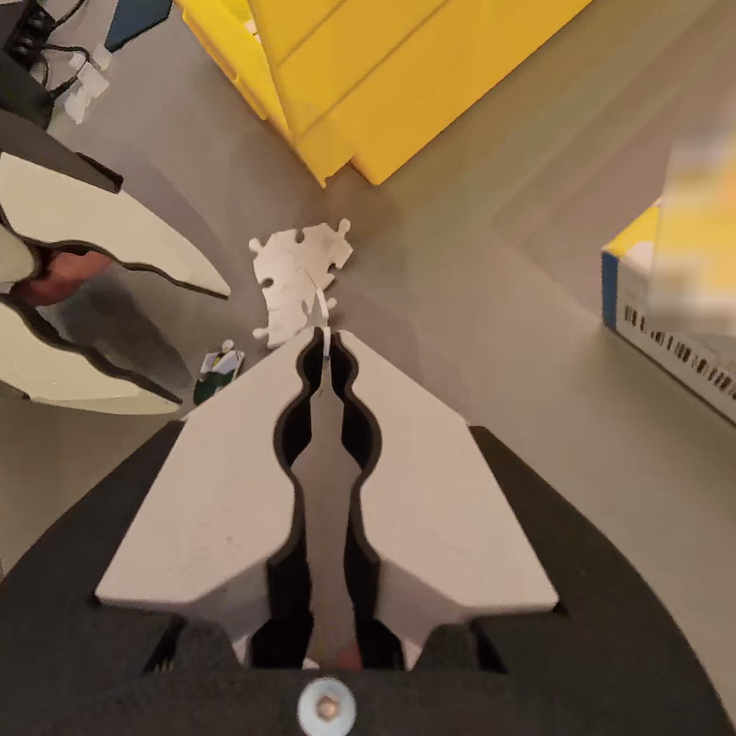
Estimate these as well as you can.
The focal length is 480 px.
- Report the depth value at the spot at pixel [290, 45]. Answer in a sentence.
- Along the camera's viewing axis, the spot at pixel [290, 45] is 0.144 metres out.
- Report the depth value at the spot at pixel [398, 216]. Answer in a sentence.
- Along the camera's viewing axis, the spot at pixel [398, 216] is 0.209 metres out.
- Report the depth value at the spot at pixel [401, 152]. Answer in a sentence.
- Along the camera's viewing axis, the spot at pixel [401, 152] is 0.207 metres out.
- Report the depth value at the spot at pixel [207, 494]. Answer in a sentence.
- Along the camera's viewing axis, the spot at pixel [207, 494] is 0.077 metres out.
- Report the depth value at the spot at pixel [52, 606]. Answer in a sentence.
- Along the camera's viewing axis, the spot at pixel [52, 606] is 0.058 metres out.
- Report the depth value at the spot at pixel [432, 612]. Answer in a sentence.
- Along the camera's viewing axis, the spot at pixel [432, 612] is 0.066 metres out.
